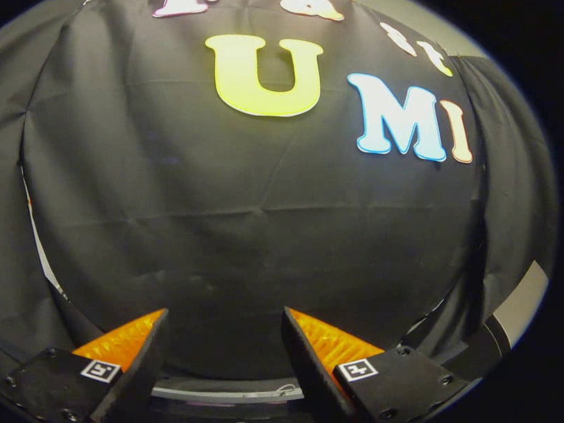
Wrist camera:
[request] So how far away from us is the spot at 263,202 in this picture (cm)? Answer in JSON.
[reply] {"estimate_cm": 56.4}
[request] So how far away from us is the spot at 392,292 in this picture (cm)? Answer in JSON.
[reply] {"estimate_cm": 72.2}
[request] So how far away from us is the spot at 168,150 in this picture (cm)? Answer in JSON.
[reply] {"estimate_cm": 45.3}
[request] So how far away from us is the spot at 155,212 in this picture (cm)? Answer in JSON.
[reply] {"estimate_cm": 46.1}
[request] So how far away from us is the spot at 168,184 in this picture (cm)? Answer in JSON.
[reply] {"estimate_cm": 46.7}
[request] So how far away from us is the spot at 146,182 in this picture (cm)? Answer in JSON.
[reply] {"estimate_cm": 44.1}
